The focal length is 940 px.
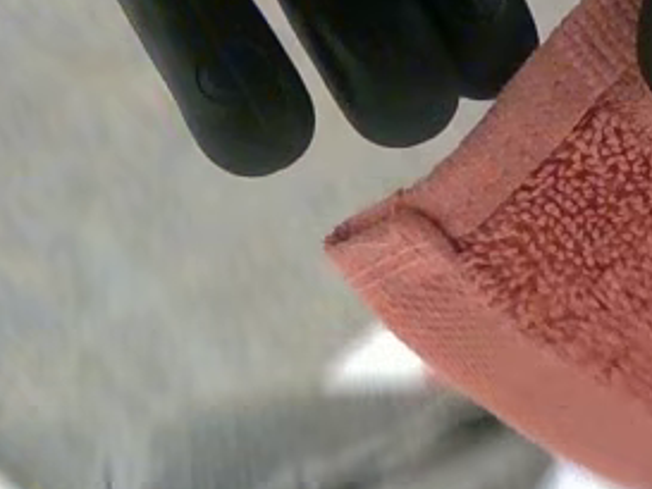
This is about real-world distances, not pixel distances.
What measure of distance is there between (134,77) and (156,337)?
6.88 inches

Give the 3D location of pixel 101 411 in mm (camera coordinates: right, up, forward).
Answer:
(-145, -109, 677)

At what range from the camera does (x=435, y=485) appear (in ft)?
1.090

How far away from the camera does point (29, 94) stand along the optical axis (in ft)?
2.089

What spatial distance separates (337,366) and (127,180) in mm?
190

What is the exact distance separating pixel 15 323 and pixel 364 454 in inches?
14.25

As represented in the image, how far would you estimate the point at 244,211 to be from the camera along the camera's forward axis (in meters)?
0.656

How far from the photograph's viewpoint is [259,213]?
657mm

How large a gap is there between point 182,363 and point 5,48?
235mm

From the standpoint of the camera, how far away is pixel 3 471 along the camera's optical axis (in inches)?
26.66

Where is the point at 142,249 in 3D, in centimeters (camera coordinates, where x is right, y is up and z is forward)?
(-11.9, -0.1, 65.8)

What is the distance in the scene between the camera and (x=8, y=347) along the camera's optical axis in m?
0.666

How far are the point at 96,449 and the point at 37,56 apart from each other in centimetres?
26.4

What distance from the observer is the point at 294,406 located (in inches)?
16.37

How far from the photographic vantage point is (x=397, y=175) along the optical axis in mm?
656

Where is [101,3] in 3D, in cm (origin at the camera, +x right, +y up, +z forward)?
(-14.3, 15.7, 62.7)

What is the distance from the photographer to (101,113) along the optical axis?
2.101 ft
